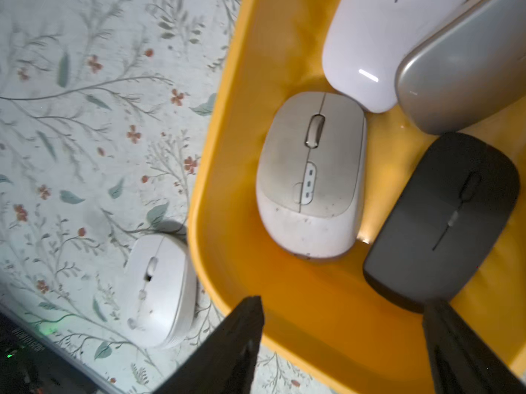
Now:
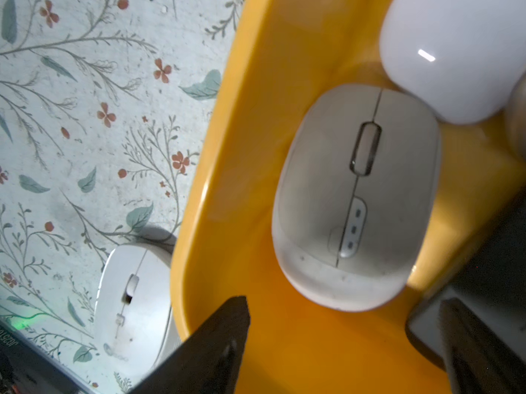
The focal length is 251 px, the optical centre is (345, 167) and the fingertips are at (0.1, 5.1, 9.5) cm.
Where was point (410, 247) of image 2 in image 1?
[349, 193]
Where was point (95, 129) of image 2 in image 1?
[124, 146]
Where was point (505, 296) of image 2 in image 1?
[419, 226]
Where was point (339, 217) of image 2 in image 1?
[298, 177]
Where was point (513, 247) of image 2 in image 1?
[420, 190]
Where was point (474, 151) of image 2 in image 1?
[400, 133]
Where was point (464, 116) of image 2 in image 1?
[381, 107]
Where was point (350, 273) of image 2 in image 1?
[309, 215]
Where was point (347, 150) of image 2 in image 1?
[303, 133]
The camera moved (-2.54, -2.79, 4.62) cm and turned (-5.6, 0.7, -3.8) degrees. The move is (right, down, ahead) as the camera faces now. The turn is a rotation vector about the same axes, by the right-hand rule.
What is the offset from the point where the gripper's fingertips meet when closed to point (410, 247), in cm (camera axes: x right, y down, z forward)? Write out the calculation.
Match in image 1: (349, 193)
Lens distortion: small
Corrected for the turn = (349, 193) rotated by (5.6, -0.7, 3.8) degrees = (345, 168)
Parallax in y = 168 - 247 = -79 px
Pixels from centre = 168 - 167 = 1 px
Depth = (focal length * move down - pixels from centre * move ahead) / parallax = (251 * (-2.79) - 1 * 4.62) / (-79) = (-700.29 - 4.62) / (-79) = -704.91 / (-79) = 8.9 cm
Right of the camera ≈ 2.3 cm
Down from the camera ≈ 2.6 cm
From the fingertips = (right, down, depth) - fingertips = (2.3, 2.6, 8.9) - (0.1, 5.1, 9.5) = (2.2, -2.5, -0.6) cm
Would closing now pinch that exact spot? no
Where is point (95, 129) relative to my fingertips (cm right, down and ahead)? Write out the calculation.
Match in image 1: (124, 146)
Lens distortion: small
Corrected for the turn = (124, 146) rotated by (5.6, -0.7, 3.8) degrees = (118, 105)
Parallax in y = 105 - 129 = -24 px
Pixels from centre = 105 - 167 = -62 px
Depth = (focal length * move down - pixels from centre * move ahead) / parallax = (251 * (-2.79) - (-62) * 4.62) / (-24) = (-700.29 - (-286.44)) / (-24) = -413.85 / (-24) = 17.2 cm
Right of the camera = (x - centre x) * depth / focal length = (95 - 345) * 17.2 / 251 = -17.1 cm
Down from the camera = (y - centre y) * depth / focal length = (129 - 167) * 17.2 / 251 = -2.6 cm
From the fingertips = (right, down, depth) - fingertips = (-17.1, -2.6, 17.2) - (0.1, 5.1, 9.5) = (-17.2, -7.7, 7.7) cm
Would closing now pinch that exact spot? no
